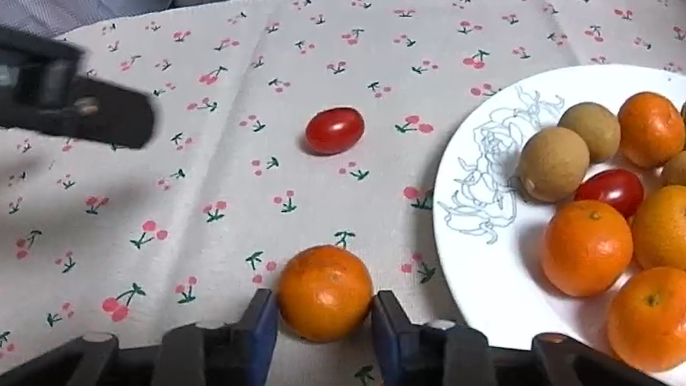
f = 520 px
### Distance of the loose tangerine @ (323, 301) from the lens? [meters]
Estimated at 0.137m.

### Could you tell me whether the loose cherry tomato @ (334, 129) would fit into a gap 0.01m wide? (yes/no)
no

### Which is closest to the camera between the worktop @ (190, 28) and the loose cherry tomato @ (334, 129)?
That's the loose cherry tomato.

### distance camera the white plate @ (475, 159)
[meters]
Looks like 0.204m.

